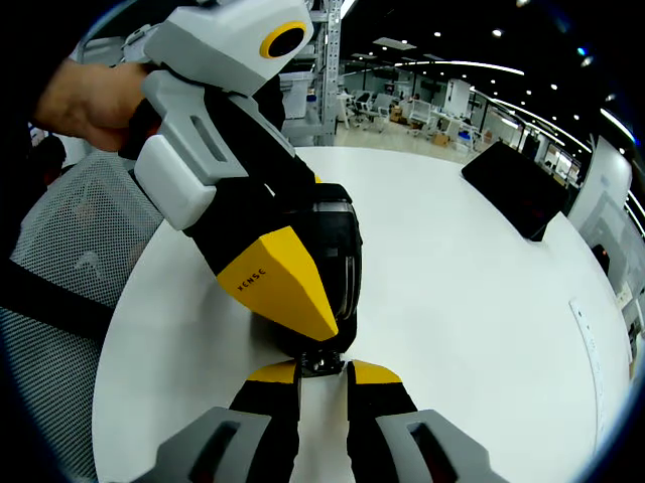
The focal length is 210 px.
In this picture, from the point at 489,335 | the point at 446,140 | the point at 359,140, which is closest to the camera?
the point at 489,335

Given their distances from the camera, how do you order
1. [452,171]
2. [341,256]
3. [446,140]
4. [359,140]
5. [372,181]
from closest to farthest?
[341,256] → [372,181] → [452,171] → [359,140] → [446,140]

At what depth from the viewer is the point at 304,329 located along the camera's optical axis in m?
0.081

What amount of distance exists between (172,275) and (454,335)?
25.8 cm

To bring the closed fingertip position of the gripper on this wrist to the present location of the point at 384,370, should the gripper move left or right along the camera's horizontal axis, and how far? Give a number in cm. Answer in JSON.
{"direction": "right", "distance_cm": 2.5}

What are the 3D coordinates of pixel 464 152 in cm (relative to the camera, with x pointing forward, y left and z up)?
(312.5, -268.3, 199.8)

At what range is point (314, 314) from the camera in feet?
0.254

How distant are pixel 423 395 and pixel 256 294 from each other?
0.126 meters

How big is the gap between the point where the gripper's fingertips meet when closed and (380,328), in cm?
4.3

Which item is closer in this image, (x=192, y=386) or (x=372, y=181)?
(x=192, y=386)

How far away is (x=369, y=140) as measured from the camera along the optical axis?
9.106 ft

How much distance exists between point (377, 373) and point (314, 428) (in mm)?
56

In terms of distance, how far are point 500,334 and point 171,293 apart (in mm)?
303

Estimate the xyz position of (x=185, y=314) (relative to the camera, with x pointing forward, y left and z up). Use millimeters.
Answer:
(143, 114, -48)

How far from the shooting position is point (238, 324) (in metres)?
0.145

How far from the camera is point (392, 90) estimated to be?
3793mm

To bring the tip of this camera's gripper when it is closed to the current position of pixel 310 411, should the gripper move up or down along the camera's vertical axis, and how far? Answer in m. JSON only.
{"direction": "down", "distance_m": 0.032}

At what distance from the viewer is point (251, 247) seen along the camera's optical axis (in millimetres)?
64

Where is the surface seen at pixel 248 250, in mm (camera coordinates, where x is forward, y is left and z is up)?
(65, 24, 2)

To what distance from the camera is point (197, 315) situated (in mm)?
145

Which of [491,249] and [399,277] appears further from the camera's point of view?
[491,249]

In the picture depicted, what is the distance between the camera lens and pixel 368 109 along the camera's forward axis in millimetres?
3070

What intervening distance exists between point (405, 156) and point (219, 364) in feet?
1.679

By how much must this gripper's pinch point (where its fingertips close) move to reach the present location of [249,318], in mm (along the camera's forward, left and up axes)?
(24, 61, 14)

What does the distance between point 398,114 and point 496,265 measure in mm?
4585

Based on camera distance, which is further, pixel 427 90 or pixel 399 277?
pixel 427 90

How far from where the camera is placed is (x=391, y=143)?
2765 millimetres
